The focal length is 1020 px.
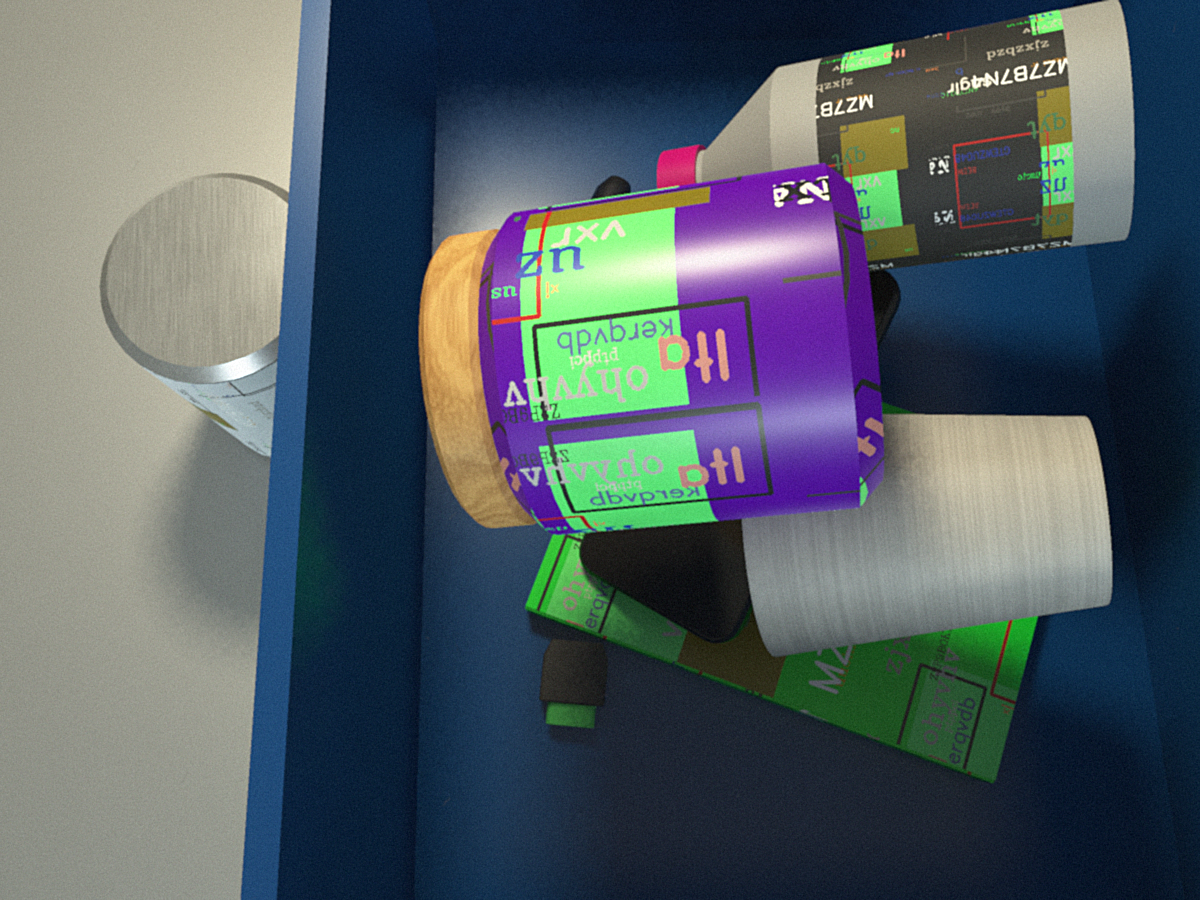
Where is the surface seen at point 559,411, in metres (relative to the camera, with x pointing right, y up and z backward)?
(-0.009, 0.009, -0.229)

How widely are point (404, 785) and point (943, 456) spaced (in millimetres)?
219

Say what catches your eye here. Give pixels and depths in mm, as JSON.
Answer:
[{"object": "bottle", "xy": [954, 137], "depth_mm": 288}, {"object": "cup", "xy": [941, 536], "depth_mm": 274}]

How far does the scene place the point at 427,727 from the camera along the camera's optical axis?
393 millimetres

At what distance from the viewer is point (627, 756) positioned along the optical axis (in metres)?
0.39

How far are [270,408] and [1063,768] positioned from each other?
1.057 ft

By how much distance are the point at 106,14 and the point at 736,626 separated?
0.41 metres

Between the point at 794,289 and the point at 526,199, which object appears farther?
the point at 526,199

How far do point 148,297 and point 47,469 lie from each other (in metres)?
0.14

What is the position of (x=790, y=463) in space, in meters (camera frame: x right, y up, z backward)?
(0.043, -0.003, -0.229)

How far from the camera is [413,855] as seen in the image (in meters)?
0.38

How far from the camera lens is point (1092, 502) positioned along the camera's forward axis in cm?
26.6

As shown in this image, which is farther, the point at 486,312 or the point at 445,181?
the point at 445,181

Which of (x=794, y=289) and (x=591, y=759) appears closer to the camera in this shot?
(x=794, y=289)

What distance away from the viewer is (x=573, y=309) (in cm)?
22.8

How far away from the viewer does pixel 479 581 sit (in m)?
0.41

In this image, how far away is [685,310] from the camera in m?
0.22

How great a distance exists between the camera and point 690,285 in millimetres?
223
